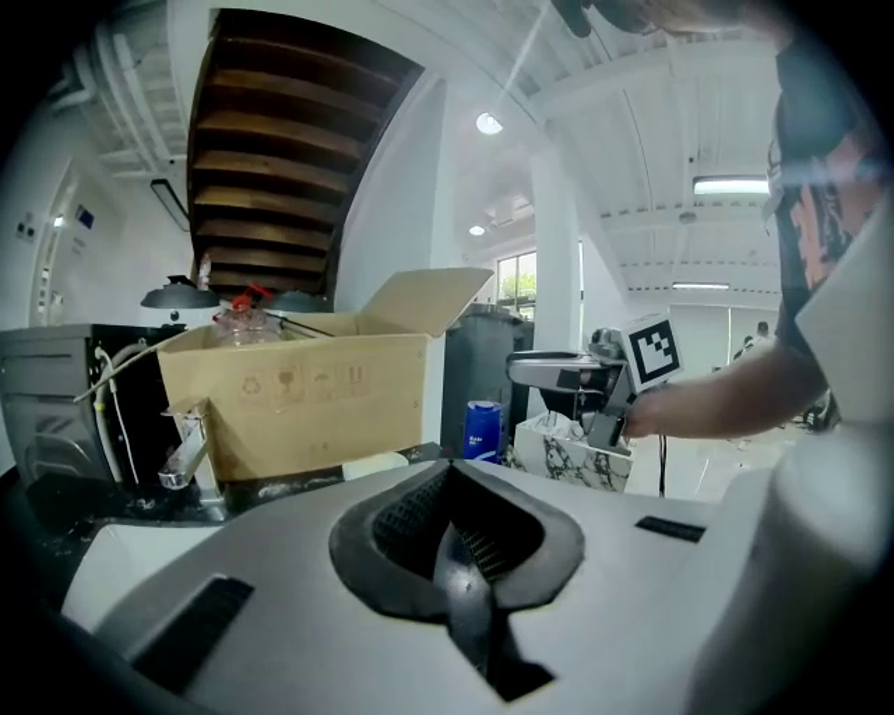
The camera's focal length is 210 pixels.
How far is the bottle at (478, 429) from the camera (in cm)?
32.1
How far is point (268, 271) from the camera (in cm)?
166.3
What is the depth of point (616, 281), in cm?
375.1
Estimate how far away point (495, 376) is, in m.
1.139
